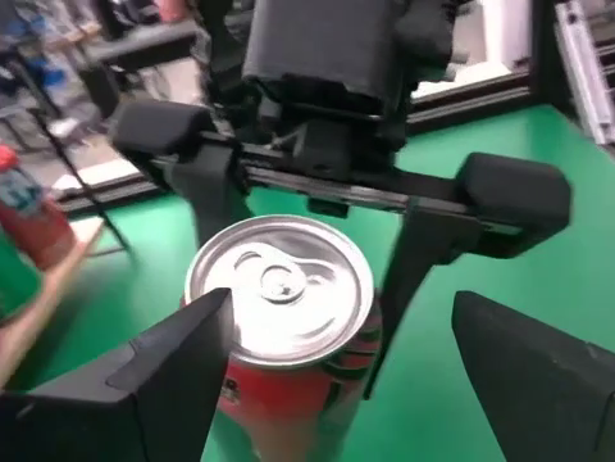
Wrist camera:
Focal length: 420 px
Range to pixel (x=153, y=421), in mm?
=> Roughly 62 mm.
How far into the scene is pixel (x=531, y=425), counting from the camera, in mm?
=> The depth is 75 mm.
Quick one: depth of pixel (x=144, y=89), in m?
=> I'd estimate 1.021 m.
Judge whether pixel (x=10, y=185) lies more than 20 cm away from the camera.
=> yes
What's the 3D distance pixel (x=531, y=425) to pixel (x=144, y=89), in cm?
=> 111.5 cm
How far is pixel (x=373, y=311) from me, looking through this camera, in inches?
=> Somewhere near 5.0 in.
